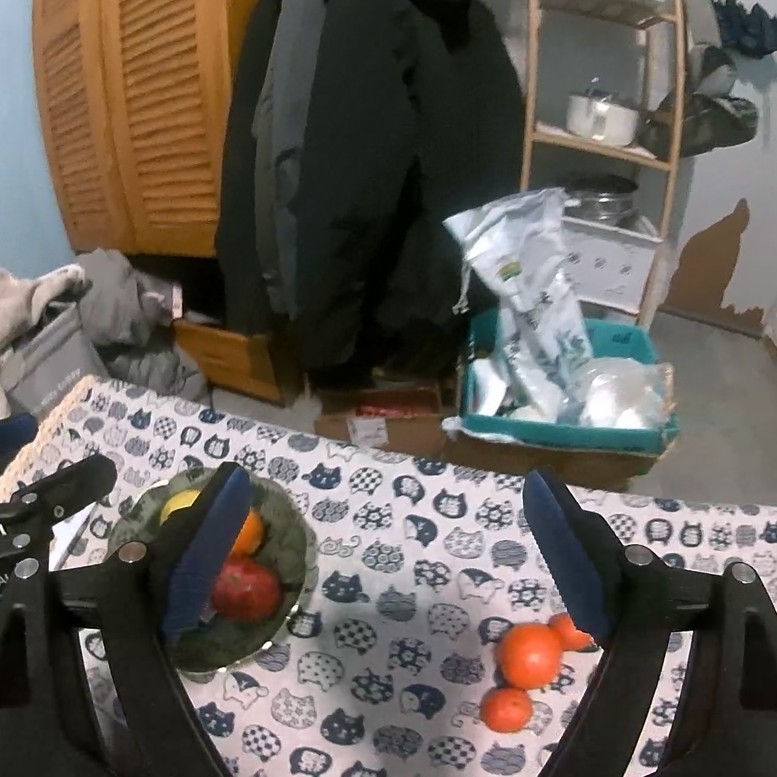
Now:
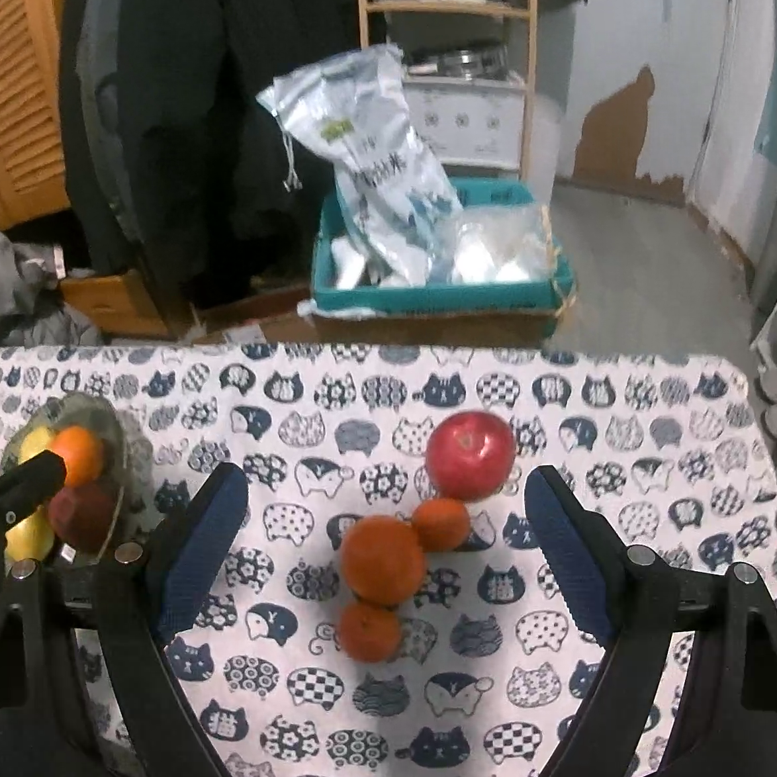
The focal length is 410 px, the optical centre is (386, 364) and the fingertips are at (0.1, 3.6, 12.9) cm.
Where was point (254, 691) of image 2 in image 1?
[397, 755]
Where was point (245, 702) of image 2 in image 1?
[388, 763]
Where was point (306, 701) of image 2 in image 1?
[443, 763]
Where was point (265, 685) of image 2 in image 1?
[408, 749]
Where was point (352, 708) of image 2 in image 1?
[480, 768]
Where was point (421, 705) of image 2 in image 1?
[533, 767]
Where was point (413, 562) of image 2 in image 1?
[554, 658]
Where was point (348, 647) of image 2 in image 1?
[483, 721]
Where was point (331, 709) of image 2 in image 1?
[463, 769]
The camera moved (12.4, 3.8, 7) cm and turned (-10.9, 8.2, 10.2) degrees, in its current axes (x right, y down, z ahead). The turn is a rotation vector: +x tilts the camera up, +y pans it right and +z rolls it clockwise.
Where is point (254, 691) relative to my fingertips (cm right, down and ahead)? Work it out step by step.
In image 1: (397, 755)
Lens distortion: too large to triangulate
Estimated depth: about 21.5 cm
Right of the camera: about -9.7 cm
Down from the camera: about 23.9 cm
From the fingertips = (right, down, depth) - fingertips = (-9.7, 23.9, 21.5) - (0.1, 3.6, 12.9) = (-9.8, 20.3, 8.6) cm
Is that point where the fingertips would close? no
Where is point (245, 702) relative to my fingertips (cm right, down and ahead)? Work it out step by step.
In image 1: (388, 763)
Lens distortion: too large to triangulate
Estimated depth: about 20.7 cm
Right of the camera: about -10.3 cm
Down from the camera: about 24.6 cm
From the fingertips = (right, down, depth) - fingertips = (-10.3, 24.6, 20.7) - (0.1, 3.6, 12.9) = (-10.4, 21.0, 7.8) cm
Is that point where the fingertips would close? no
